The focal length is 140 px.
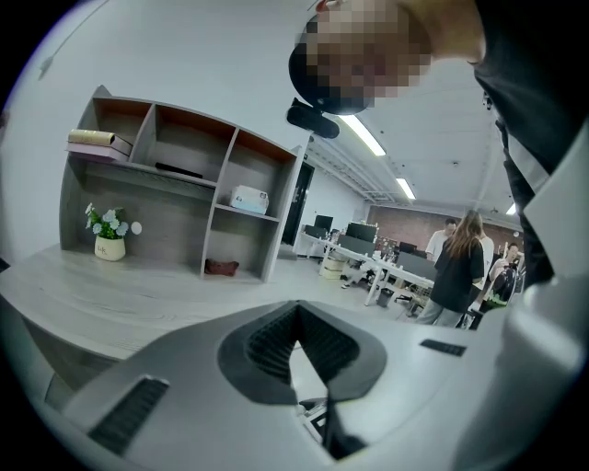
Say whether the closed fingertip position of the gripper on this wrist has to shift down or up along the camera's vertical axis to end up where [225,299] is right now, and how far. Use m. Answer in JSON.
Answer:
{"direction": "down", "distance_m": 0.135}

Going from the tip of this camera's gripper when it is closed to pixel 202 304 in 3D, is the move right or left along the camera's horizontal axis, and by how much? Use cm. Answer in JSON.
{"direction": "left", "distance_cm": 25.5}

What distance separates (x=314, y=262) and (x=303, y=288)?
5.528 feet

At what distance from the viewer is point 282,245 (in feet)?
11.533

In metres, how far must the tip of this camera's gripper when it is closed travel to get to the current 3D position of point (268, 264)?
0.460

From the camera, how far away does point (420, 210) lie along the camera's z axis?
3404 mm

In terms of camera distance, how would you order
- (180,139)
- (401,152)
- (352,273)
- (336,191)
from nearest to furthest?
1. (180,139)
2. (401,152)
3. (352,273)
4. (336,191)

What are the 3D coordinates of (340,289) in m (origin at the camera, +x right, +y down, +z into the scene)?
(0.806, 0.968, 2.318)

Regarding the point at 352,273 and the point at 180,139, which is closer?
the point at 180,139

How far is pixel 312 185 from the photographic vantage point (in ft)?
11.279

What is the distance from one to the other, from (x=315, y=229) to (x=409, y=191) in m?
2.445

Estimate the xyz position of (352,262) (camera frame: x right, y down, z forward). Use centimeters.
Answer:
(196.0, 93.7, 450.5)

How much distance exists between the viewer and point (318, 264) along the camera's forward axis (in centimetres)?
364.0

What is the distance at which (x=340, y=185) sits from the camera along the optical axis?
3.887 metres

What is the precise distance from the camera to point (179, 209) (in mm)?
416

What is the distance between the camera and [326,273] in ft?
9.043

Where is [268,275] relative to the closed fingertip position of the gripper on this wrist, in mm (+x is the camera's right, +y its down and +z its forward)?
(-119, 113, 443)

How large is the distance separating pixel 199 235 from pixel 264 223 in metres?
0.275

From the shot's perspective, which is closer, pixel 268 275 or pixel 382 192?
pixel 268 275

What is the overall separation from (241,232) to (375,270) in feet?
9.348

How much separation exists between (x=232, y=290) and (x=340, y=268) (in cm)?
271.4

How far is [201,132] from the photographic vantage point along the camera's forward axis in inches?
15.01

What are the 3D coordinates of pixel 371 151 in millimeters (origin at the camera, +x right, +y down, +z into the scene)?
(1504, -1666, 2274)

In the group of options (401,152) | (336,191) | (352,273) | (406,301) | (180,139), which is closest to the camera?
(180,139)

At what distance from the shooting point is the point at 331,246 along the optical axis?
2.652 metres

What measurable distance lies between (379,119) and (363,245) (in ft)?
6.460

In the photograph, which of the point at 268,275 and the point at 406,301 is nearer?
the point at 268,275
